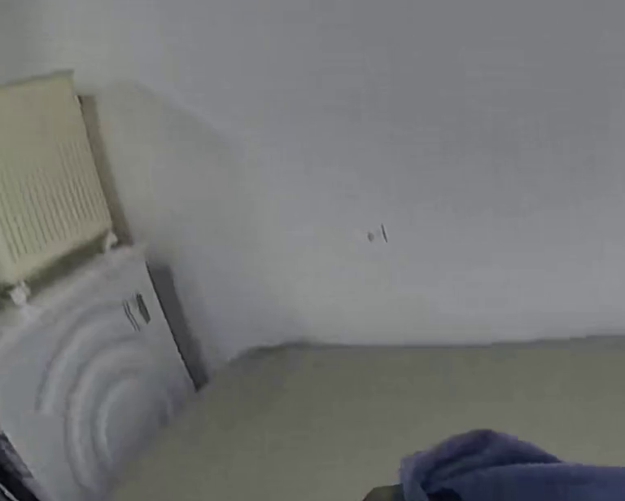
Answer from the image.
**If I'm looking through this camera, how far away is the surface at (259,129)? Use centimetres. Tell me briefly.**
In camera coordinates, the surface at (259,129) has a depth of 109.3 centimetres.

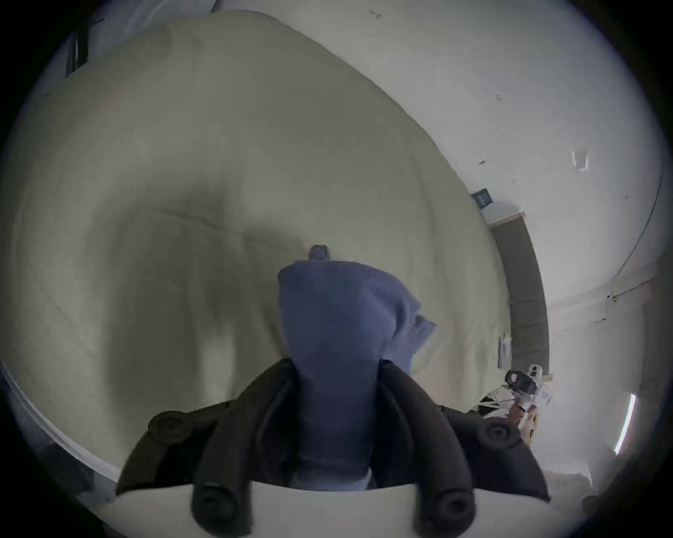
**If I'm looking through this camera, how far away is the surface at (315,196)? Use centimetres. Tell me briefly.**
In camera coordinates, the surface at (315,196) has a depth of 21.2 centimetres.

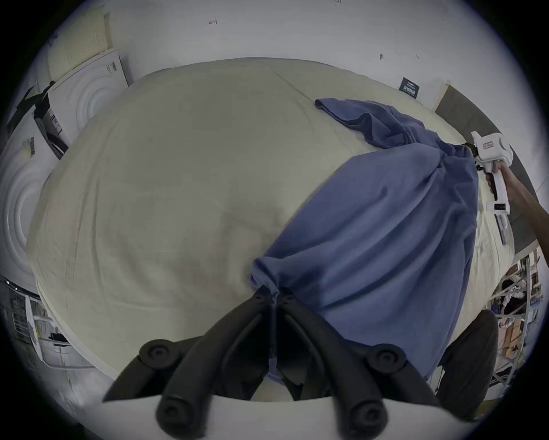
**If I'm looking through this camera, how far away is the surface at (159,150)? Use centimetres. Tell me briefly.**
In camera coordinates, the surface at (159,150) has a depth of 16.3 centimetres.

